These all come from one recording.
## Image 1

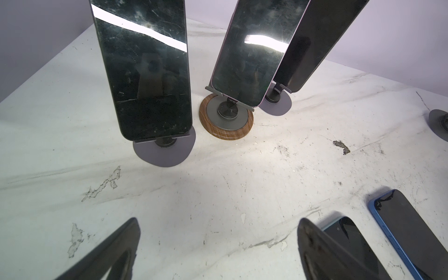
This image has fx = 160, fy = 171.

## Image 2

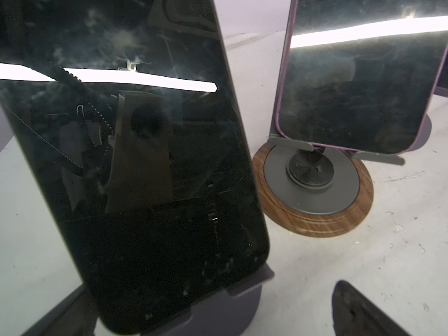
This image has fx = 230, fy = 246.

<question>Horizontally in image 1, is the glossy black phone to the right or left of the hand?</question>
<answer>right</answer>
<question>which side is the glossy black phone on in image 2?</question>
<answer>left</answer>
